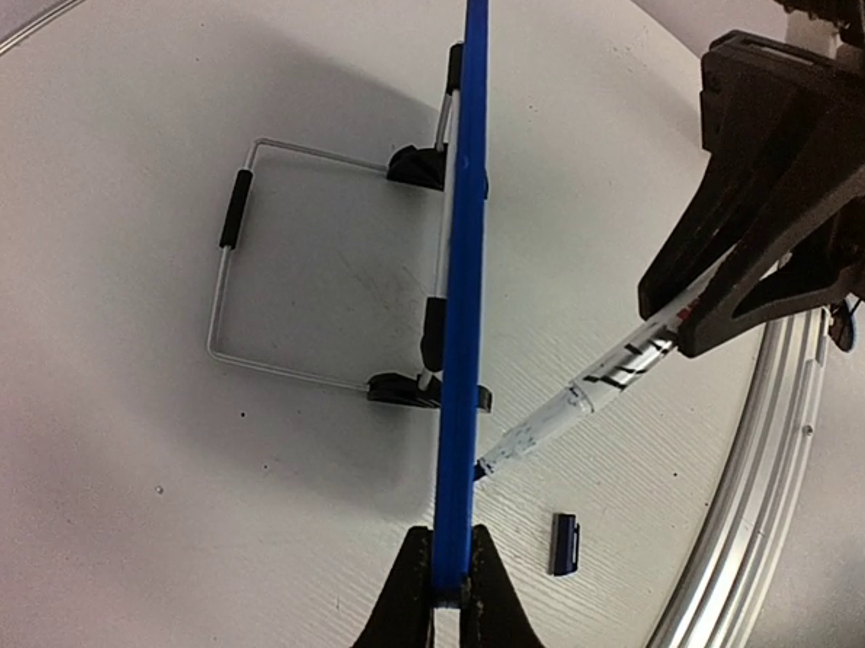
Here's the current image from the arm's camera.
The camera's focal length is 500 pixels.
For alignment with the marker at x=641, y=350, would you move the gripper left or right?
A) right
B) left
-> A
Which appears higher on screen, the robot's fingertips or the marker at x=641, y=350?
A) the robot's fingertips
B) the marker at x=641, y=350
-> B
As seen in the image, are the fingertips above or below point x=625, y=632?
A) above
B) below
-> A
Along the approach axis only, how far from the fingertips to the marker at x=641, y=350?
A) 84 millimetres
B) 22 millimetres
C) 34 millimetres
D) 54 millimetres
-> C
